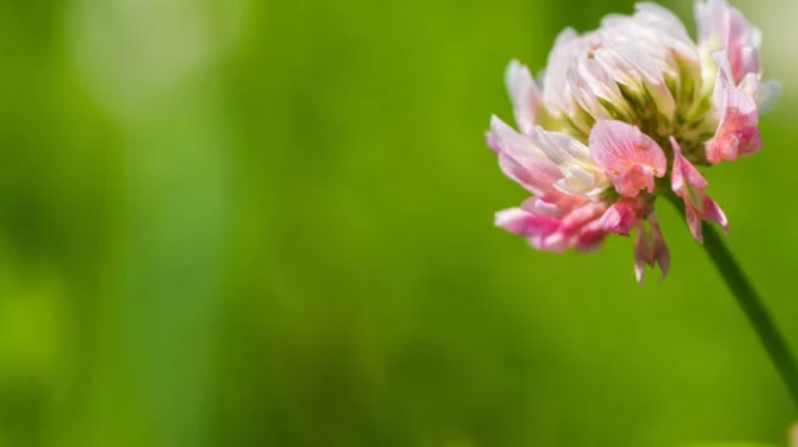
Prompt: Say the depth of the flower head near (631, 127). Use cm. Tell me briefly.
Response: Estimated at 14.0 cm.

Prompt: Give me the depth of the pink petal near (734, 117). Use cm. Tell me briefly.
Response: 14.3 cm.

Prompt: need distance the surface at (729, 139) to the flower head near (631, 127)
Use cm. Tell me briefly.
Response: Around 0.7 cm, point to point.

Prompt: What is the Euclidean distance between the surface at (590, 68) and the pink petal near (734, 117) in cm? Tell me briefly.
Response: It's about 1.1 cm.

Prompt: I'd like the distance from the camera to the surface at (571, 220). Use cm. Tell me briefly.
Response: About 14.7 cm from the camera.

Prompt: Check whether the distance from the camera to the surface at (729, 139) is below 20 cm. Yes or no?
Response: Yes.

Prompt: depth of the surface at (590, 68)
Use cm. Tell me briefly.
Response: Estimated at 14.7 cm.

